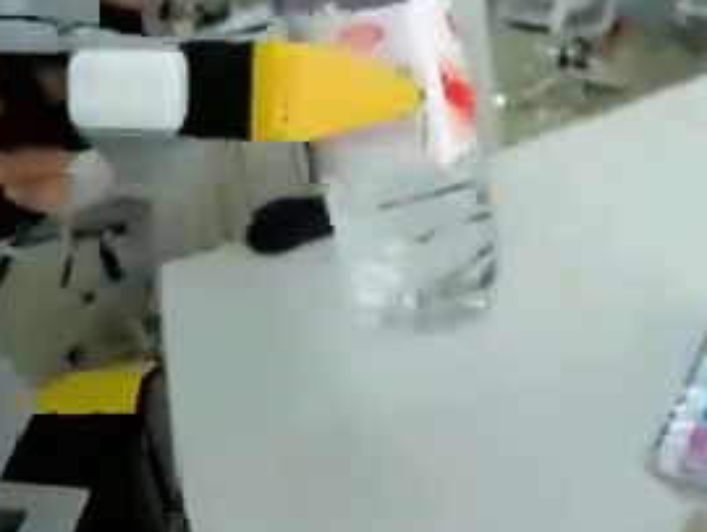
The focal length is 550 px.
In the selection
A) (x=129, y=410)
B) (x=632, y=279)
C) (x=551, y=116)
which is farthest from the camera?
(x=551, y=116)

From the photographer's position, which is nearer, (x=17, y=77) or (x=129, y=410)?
(x=129, y=410)

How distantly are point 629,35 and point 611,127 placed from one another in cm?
233.0

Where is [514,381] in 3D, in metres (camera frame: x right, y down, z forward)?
(0.094, 0.073, 0.328)

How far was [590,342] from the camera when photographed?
0.335m

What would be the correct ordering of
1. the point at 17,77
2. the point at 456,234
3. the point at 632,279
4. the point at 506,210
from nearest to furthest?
1. the point at 17,77
2. the point at 456,234
3. the point at 632,279
4. the point at 506,210

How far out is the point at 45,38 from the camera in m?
0.134

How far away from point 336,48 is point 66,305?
84.02 inches

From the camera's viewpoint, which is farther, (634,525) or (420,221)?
(634,525)

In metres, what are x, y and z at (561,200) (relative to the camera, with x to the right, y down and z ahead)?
(0.193, -0.058, 0.489)

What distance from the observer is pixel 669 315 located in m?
0.329

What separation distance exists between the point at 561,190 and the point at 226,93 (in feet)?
1.429

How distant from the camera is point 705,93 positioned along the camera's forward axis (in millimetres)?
615

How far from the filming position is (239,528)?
0.283 metres

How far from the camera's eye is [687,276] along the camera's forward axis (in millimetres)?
352

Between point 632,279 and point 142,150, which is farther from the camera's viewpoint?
point 632,279

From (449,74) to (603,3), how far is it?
8.715 feet

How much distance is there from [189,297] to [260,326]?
0.310ft

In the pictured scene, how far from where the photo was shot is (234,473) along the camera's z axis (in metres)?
0.318

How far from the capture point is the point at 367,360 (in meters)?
0.378

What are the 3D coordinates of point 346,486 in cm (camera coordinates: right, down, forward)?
(-0.9, 12.3, 29.5)

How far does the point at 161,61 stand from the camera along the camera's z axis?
128 millimetres

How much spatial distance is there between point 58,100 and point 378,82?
0.093m
